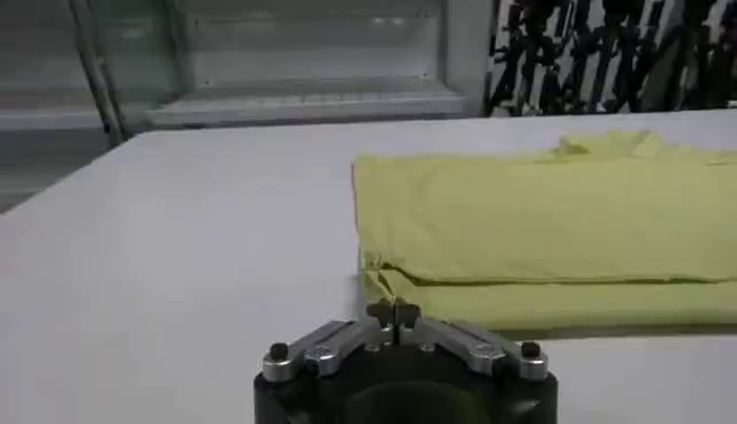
Depth of the shirt at x=541, y=226 from the viewer? Reply in plain English.
Answer: Close to 32.6 cm.
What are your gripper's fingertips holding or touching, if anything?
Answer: The corner of the yellow-green fabric, it appears
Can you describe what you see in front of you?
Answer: A piece of folded yellow-green fabric lies on a smooth white surface, with my gripper at its near left corner. Behind the surface there is a pale, open shelf-like structure, and a cluster of dark equipment stands at the upper right.
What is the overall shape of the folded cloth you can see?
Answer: Roughly rectangular
